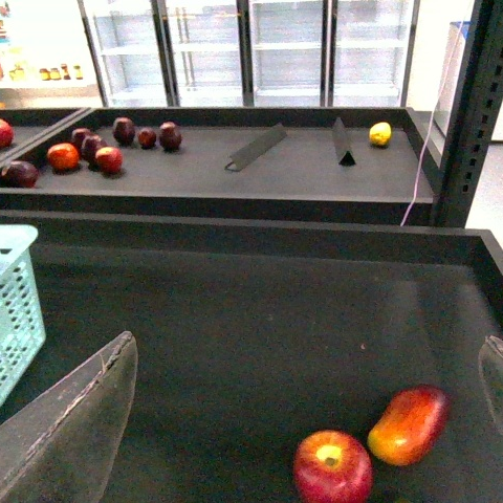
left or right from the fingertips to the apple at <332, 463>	Right.
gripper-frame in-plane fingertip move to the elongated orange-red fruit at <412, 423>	Right: 14.6 cm and down: 32.4 cm.
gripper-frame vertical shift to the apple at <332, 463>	Down: 31.8 cm.
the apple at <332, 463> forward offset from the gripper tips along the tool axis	18.0 cm.
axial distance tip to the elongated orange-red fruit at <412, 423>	23.2 cm.
